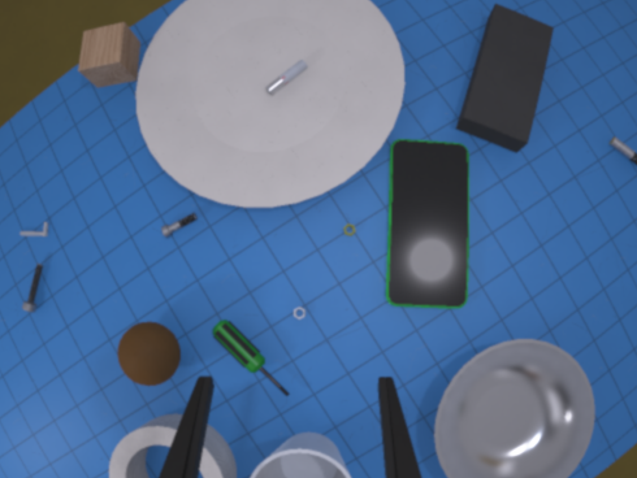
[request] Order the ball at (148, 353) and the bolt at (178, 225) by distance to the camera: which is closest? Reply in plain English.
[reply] The ball at (148, 353) and the bolt at (178, 225) differ in depth, and the closer of them is the ball.
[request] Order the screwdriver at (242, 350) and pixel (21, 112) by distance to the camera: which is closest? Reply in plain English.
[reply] The screwdriver at (242, 350) and pixel (21, 112) differ in depth, and the closer of them is the screwdriver at (242, 350).
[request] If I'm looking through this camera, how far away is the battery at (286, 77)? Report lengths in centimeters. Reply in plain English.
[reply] The battery at (286, 77) appears at a camera distance of 43.9 cm.
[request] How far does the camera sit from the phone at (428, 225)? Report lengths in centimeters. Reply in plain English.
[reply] The camera sees the phone at (428, 225) at a depth of 42.1 cm.
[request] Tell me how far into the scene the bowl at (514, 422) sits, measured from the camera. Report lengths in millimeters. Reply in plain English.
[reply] From the viewpoint of this photo, the bowl at (514, 422) is 398 mm away.
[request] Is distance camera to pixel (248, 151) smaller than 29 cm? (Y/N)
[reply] N.
